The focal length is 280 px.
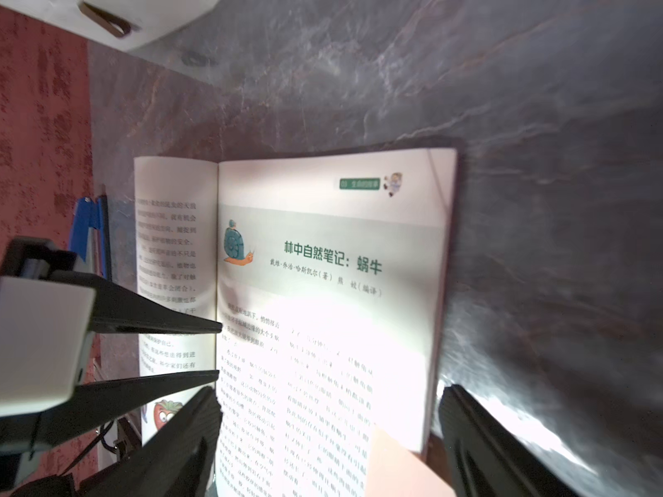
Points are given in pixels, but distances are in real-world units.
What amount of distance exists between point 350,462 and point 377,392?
4.6 cm

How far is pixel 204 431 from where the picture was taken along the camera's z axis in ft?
0.28

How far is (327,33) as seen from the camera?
15.4 centimetres

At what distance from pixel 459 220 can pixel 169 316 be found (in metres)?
0.17

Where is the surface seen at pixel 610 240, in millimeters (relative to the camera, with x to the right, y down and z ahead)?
(88, -2, 89)

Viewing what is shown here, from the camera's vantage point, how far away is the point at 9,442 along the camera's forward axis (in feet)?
0.37

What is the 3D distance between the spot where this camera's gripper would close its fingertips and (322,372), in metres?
0.07

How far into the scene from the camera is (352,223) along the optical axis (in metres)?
0.14

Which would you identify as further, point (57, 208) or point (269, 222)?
point (57, 208)

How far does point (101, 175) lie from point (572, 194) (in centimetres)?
61.9

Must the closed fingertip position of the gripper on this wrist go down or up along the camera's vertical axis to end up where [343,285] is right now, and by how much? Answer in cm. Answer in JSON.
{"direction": "up", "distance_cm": 3.1}

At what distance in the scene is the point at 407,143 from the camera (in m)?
0.13

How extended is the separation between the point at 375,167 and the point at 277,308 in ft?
0.34

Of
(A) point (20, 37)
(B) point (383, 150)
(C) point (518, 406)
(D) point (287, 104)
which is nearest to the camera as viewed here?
(C) point (518, 406)

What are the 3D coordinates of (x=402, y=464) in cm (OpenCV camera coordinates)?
(3.5, 9.9, 13.8)

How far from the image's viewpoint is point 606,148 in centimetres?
8.9

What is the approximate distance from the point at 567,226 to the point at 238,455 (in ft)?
0.84

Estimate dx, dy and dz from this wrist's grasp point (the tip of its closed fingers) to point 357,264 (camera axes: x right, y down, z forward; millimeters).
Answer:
(14, -42, 49)

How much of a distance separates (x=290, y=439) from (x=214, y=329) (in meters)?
0.08

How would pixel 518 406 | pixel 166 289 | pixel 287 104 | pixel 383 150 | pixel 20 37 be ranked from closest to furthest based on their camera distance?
pixel 518 406, pixel 383 150, pixel 287 104, pixel 166 289, pixel 20 37

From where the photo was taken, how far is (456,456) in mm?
89

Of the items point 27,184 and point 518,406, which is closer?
point 518,406

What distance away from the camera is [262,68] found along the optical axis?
189 millimetres

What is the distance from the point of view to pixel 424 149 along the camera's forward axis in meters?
0.12

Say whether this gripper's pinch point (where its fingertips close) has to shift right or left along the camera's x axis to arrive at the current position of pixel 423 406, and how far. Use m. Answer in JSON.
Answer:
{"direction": "right", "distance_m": 0.043}

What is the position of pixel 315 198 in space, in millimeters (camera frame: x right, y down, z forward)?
(-9, -27, 161)

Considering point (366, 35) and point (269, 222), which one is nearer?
point (366, 35)
